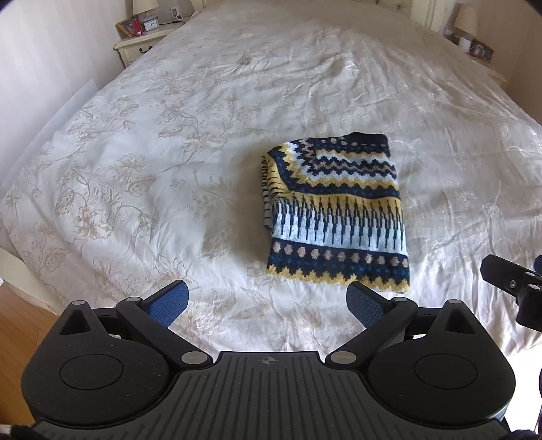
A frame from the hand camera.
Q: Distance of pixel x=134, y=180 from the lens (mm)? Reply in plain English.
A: Around 407 millimetres.
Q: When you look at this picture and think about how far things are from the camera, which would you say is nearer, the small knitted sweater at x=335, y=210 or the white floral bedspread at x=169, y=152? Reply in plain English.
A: The small knitted sweater is in front.
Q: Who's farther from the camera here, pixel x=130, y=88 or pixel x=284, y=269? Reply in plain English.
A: Pixel x=130, y=88 lies farther out.
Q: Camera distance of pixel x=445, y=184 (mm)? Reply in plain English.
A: It's about 385 millimetres away.
